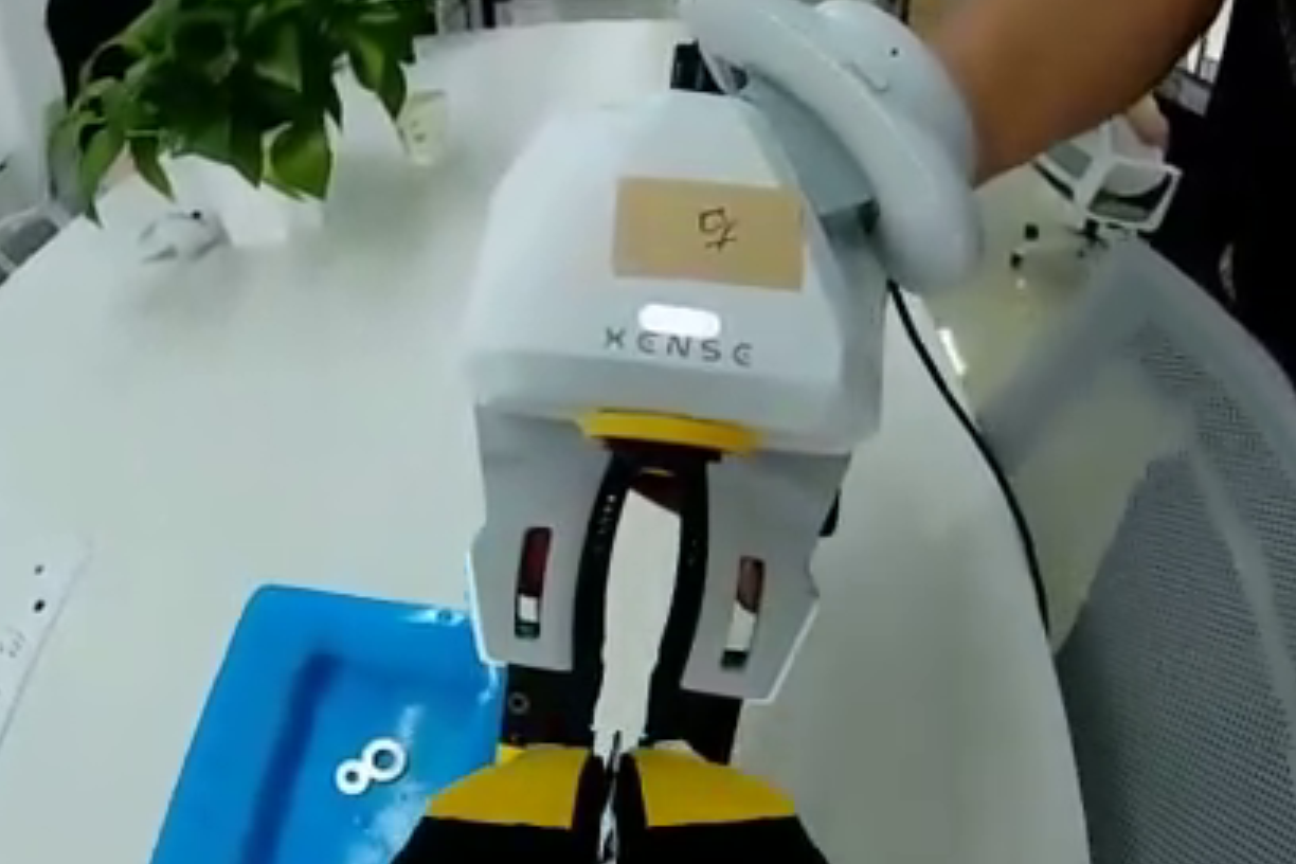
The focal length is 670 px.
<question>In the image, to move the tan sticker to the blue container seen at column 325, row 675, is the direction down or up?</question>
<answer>down</answer>
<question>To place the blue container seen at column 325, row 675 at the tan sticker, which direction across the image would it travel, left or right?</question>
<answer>right</answer>
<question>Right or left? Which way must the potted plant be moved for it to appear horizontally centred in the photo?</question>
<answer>right</answer>
